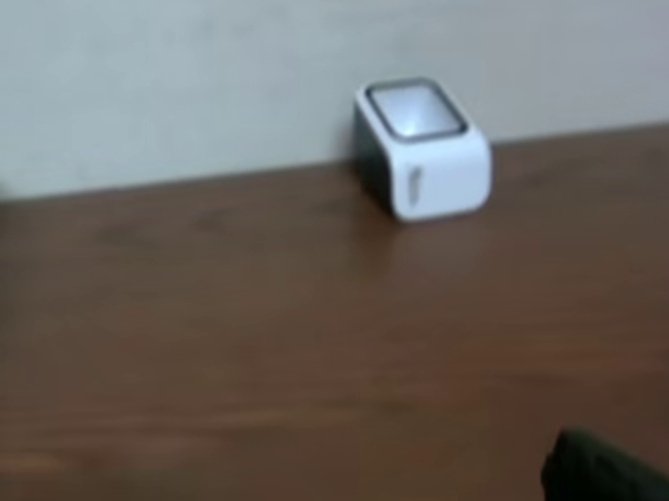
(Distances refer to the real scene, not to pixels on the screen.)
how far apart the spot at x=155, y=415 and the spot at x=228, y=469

It comes to 0.058 meters.

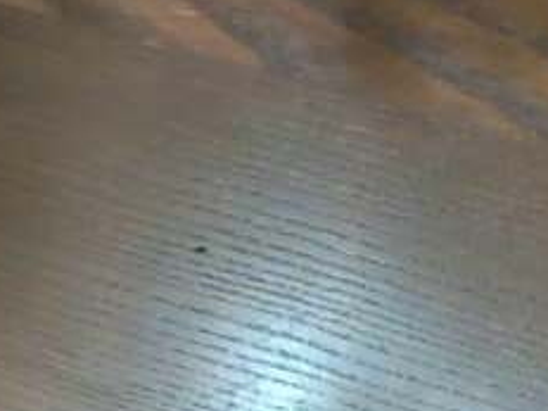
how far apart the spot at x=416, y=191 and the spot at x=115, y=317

It comes to 0.099 meters.

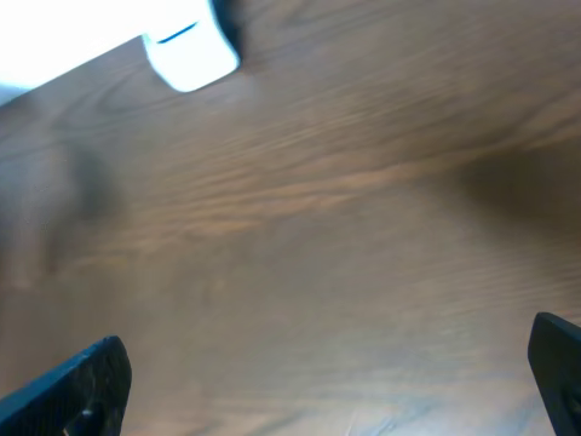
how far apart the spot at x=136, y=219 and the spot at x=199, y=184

It comes to 0.097 meters.

